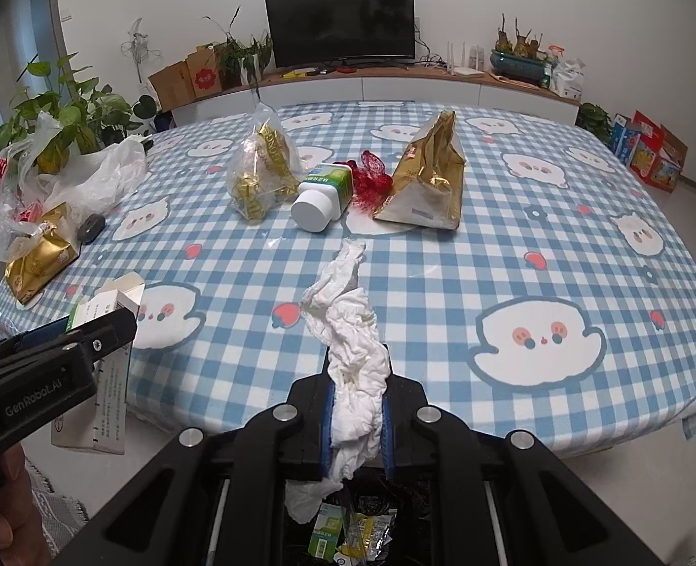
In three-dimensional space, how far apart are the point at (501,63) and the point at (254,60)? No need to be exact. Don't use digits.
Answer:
one hundred twenty-three centimetres
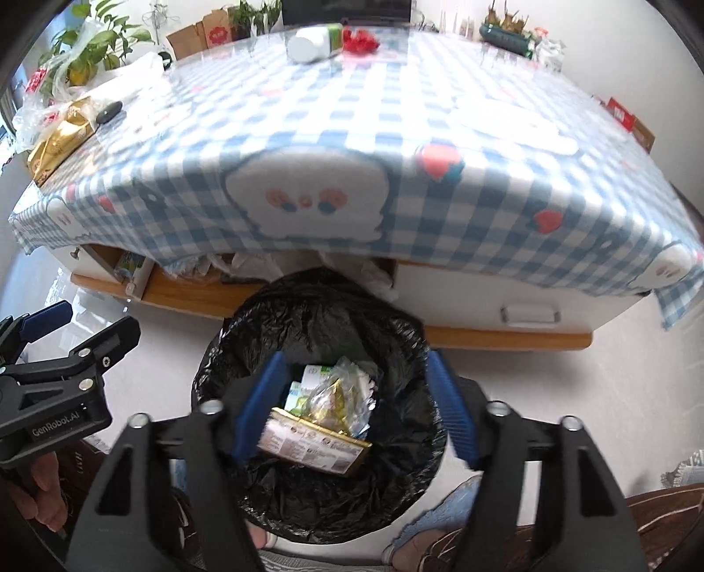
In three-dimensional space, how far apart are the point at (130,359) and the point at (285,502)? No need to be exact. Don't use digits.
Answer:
sixty centimetres
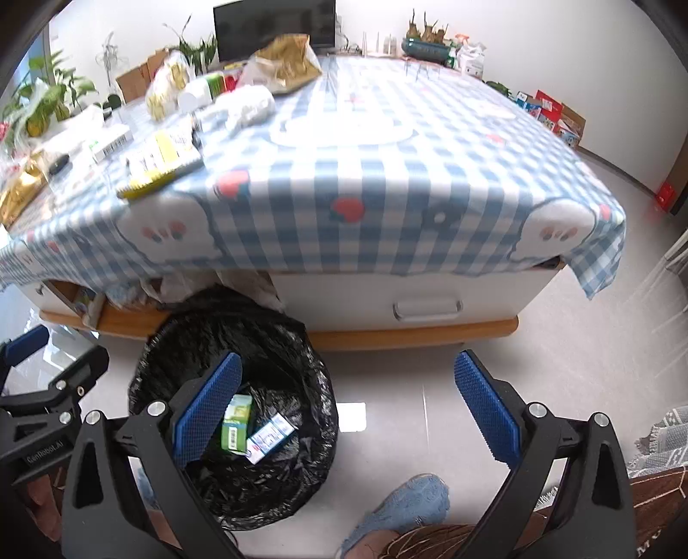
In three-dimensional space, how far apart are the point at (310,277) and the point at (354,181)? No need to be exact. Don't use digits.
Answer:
fifteen centimetres
